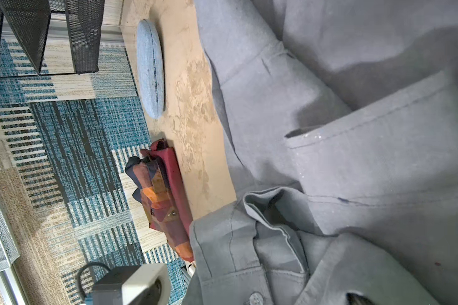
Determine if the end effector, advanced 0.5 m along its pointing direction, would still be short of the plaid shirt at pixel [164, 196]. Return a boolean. False
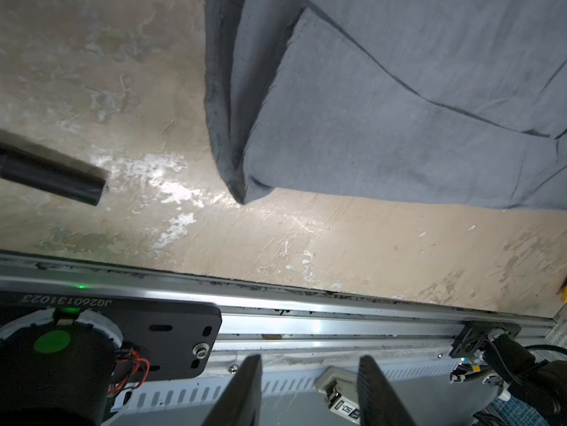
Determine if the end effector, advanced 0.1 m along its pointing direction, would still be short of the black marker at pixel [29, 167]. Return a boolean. False
